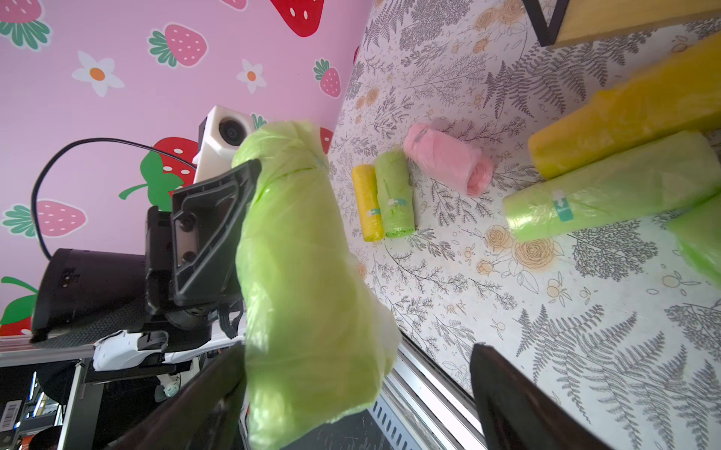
In the image, which direction should the green roll located at column 609, row 199 be nudged to increase its distance from the pink roll located at column 451, row 161, right or left? right
If the gripper drifted off the pink roll located at column 451, row 161 and ended up over the green roll located at column 609, row 199, which way did it drift, right or left? right
Suppose both were swapped for identical balls at the same spots. Which ball would appear tinier, the pink roll located at column 451, row 161 or the green roll located at column 609, row 199? the pink roll
